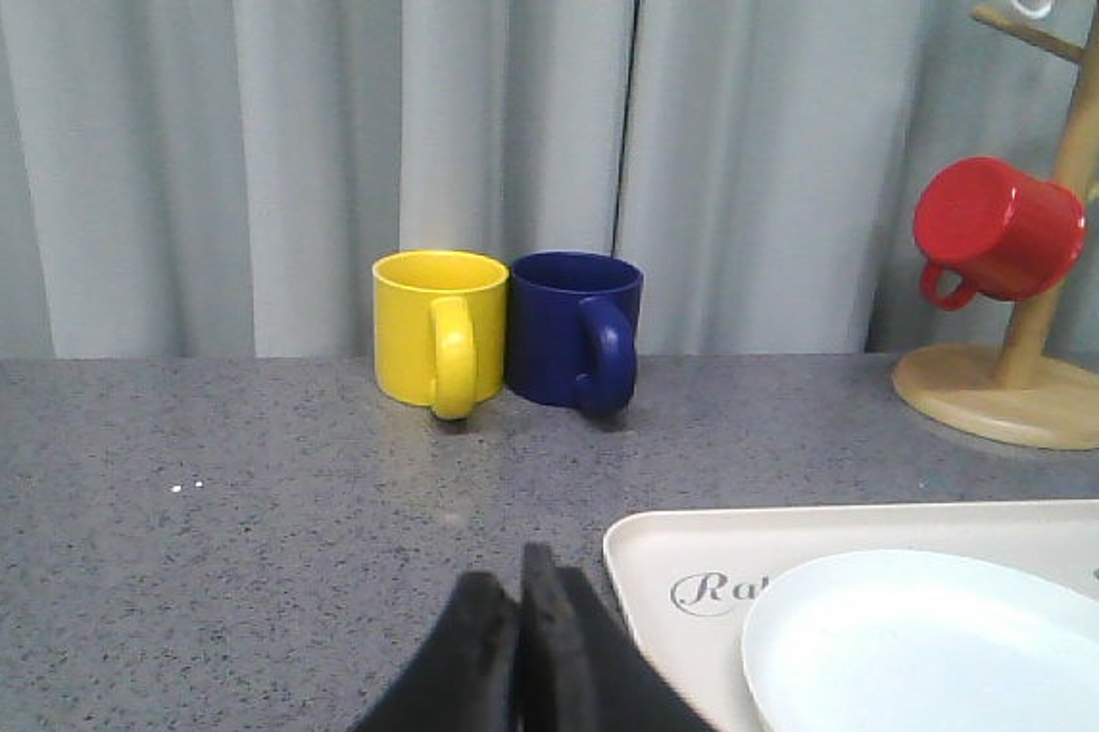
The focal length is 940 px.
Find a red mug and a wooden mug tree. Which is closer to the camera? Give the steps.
Red mug: pixel (998, 229), depth ≈ 53.2 cm
Wooden mug tree: pixel (1034, 367), depth ≈ 63.8 cm
Comparison: 53.2 < 63.8
Closer: red mug
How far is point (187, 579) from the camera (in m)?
0.438
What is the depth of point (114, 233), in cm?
63.6
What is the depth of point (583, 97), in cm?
61.8
